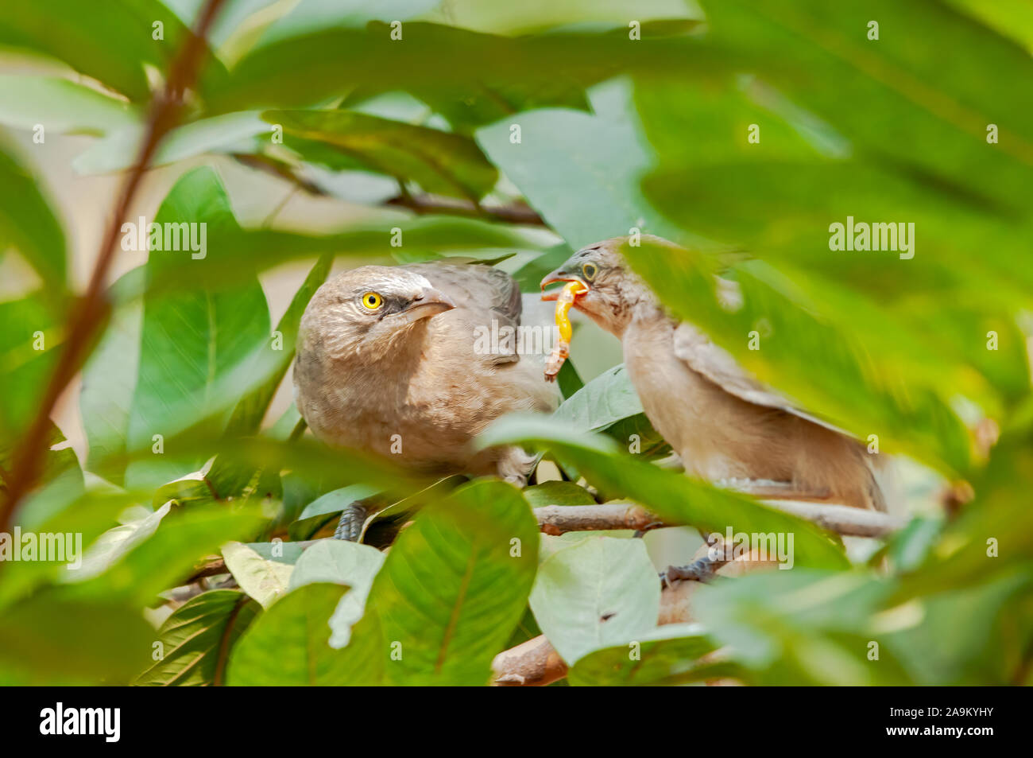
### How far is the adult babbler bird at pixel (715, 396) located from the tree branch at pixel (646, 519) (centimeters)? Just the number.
7.7

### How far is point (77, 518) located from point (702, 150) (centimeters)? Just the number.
17.0

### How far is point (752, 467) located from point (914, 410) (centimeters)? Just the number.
25.4

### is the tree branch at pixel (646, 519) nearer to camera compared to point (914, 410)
No.

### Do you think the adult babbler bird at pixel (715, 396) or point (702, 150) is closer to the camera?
point (702, 150)

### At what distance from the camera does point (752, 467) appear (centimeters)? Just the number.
59.9

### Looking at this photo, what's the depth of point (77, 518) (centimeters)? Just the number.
31.8

